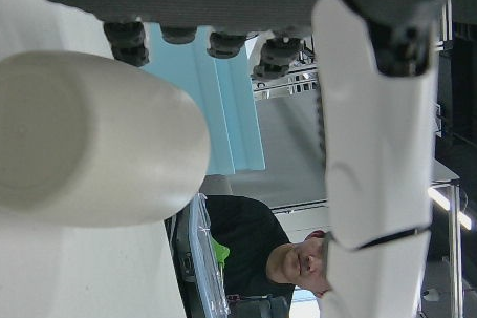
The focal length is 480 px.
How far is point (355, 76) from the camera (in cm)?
8.0
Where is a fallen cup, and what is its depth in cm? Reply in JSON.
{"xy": [78, 139], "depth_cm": 13.7}
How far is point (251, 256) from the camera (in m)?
1.464
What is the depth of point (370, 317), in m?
0.098
